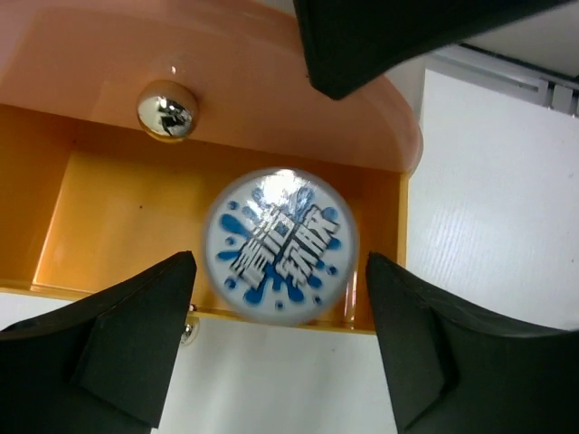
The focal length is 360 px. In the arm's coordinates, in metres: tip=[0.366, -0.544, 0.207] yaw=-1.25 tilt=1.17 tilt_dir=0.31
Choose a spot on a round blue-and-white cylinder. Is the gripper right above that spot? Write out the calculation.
Round blue-and-white cylinder: pixel (278, 246)
Spot straight below the gripper: (277, 267)
Gap right in the picture: about 0.000 m
Gap up in the picture: about 0.009 m
Picture right, in the arm's axes = (cos(yaw), sin(yaw)) = (cos(-1.25), sin(-1.25)) = (0.315, -0.949)
Picture up, in the arm's axes = (-sin(yaw), cos(yaw)) = (0.949, 0.315)
Move = gap right * picture right + gap up * picture up = 0.000 * (0.315, -0.949) + 0.009 * (0.949, 0.315) = (0.009, 0.003) m
New position = tip + move = (0.366, -0.544) + (0.009, 0.003) = (0.375, -0.541) m
Distance to move = sqrt(0.009^2 + 0.003^2) = 0.009 m
Lined up (within 0.02 m)? 0.009 < 0.02, so yes
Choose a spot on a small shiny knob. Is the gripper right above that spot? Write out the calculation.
Small shiny knob: pixel (166, 109)
Spot straight below the gripper: (277, 267)
Gap right in the picture: about -0.039 m
Gap up in the picture: about 0.049 m
Picture right, in the arm's axes = (cos(yaw), sin(yaw)) = (cos(-1.25), sin(-1.25)) = (0.315, -0.949)
Picture up, in the arm's axes = (-sin(yaw), cos(yaw)) = (0.949, 0.315)
Move = gap right * picture right + gap up * picture up = -0.039 * (0.315, -0.949) + 0.049 * (0.949, 0.315) = (0.034, 0.052) m
New position = tip + move = (0.366, -0.544) + (0.034, 0.052) = (0.400, -0.492) m
Distance to move = sqrt(0.034^2 + 0.052^2) = 0.062 m
Lined up (within 0.02 m)? 0.062 >= 0.02, so no
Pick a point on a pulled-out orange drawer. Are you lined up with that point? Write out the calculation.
Pulled-out orange drawer: pixel (109, 226)
Spot straight below the gripper: (277, 267)
Gap right in the picture: about -0.113 m
Gap up in the picture: about 0.038 m
Picture right, in the arm's axes = (cos(yaw), sin(yaw)) = (cos(-1.25), sin(-1.25)) = (0.315, -0.949)
Picture up, in the arm's axes = (-sin(yaw), cos(yaw)) = (0.949, 0.315)
Move = gap right * picture right + gap up * picture up = -0.113 * (0.315, -0.949) + 0.038 * (0.949, 0.315) = (0.000, 0.119) m
New position = tip + move = (0.366, -0.544) + (0.000, 0.119) = (0.366, -0.425) m
Distance to move = sqrt(0.000^2 + 0.119^2) = 0.119 m
Lined up (within 0.02 m)? 0.119 >= 0.02, so no
